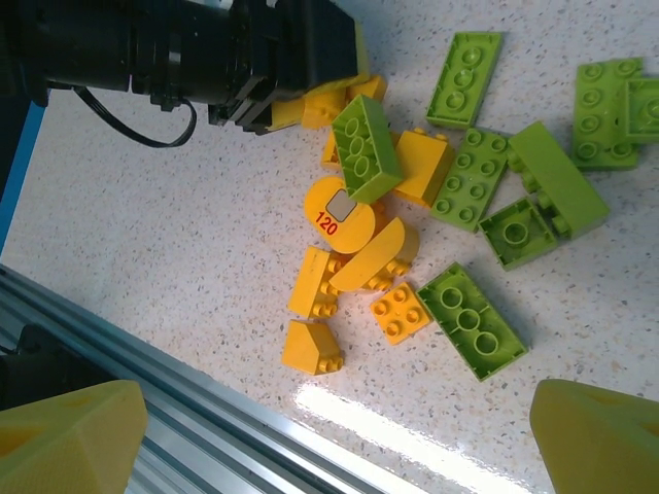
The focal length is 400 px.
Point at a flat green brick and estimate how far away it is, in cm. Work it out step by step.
Pixel: (476, 321)
Opposite edges: (437, 276), (504, 365)
Apparent size = √((504 − 437)² + (365 − 276)²) = 111 px
Actual size ≈ 6.2 cm
Depth = focal length × actual size ÷ apparent size = 400 × 6.2 ÷ 111 = 22.3 cm
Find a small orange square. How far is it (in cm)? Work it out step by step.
Pixel: (402, 311)
Opposite edges: (387, 293), (412, 334)
Apparent size = √((412 − 387)² + (334 − 293)²) = 48 px
Actual size ≈ 3.1 cm
Depth = focal length × actual size ÷ apparent size = 400 × 3.1 ÷ 48 = 25.8 cm
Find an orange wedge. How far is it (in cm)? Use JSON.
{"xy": [309, 351], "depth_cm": 27.0}
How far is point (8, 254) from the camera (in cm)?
56.2
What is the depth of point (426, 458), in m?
0.252
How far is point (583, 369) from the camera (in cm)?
22.1
